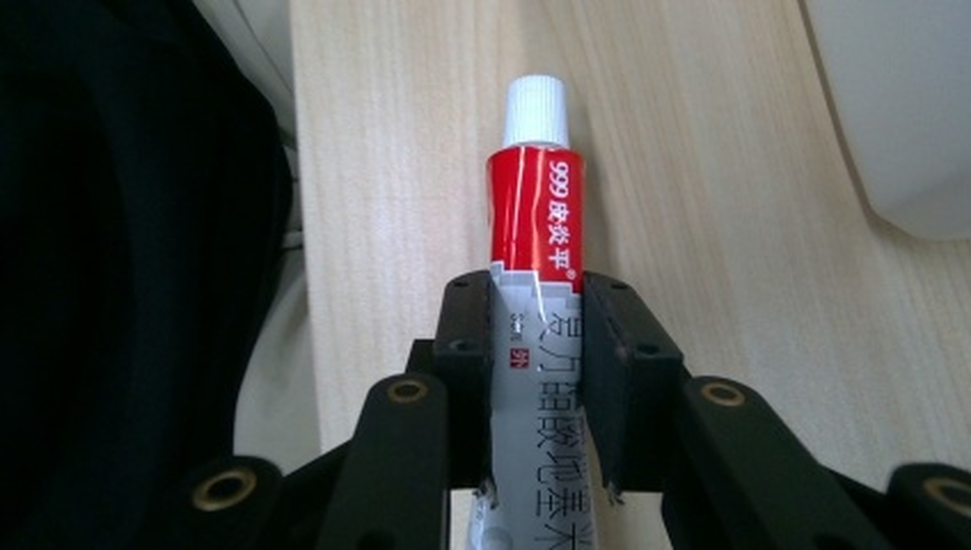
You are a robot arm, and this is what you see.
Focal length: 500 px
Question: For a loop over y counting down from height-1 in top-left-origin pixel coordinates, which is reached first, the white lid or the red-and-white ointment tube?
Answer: The red-and-white ointment tube.

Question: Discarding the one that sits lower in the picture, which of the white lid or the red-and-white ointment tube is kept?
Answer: The white lid.

